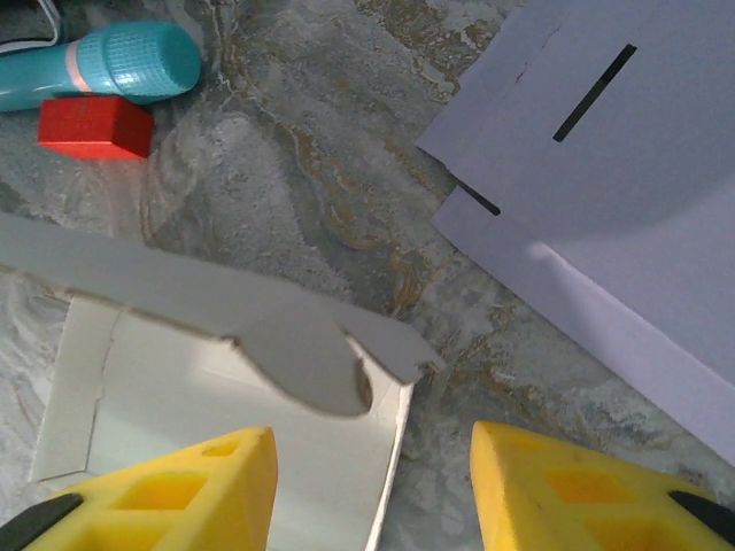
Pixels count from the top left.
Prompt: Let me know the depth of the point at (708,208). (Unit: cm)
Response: 18.5 centimetres.

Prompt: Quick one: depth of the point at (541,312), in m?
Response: 0.216 metres.

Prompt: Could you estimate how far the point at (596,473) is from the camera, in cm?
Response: 7.0 centimetres.

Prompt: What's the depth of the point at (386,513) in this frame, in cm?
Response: 22.9 centimetres.

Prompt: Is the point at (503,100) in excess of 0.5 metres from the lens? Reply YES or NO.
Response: NO.

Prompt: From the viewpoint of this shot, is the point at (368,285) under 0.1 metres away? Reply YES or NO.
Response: NO.

